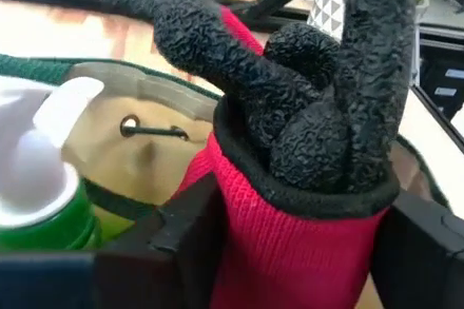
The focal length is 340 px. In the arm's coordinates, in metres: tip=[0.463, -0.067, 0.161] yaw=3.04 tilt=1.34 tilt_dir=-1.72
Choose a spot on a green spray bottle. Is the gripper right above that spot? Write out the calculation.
Green spray bottle: at (29, 197)
Spot straight below the gripper: (289, 181)
Gap right in the picture ≈ -0.076 m
Gap up in the picture ≈ -0.012 m
Picture right, in the arm's axes = (cos(yaw), sin(yaw)) = (cos(3.04), sin(3.04)) = (-0.995, 0.101)
Picture up, in the arm's axes = (-sin(yaw), cos(yaw)) = (-0.101, -0.995)
Move = gap right · picture right + gap up · picture up = -0.076 · (-0.995, 0.101) + (-0.012) · (-0.101, -0.995) = (0.077, 0.004) m
Target = tip + move = (0.463, -0.067) + (0.077, 0.004) = (0.540, -0.063) m
Distance to move = √(0.077² + 0.004²) = 0.077 m
Lined up (within 0.02 m)? 0.077 ≥ 0.02, so no
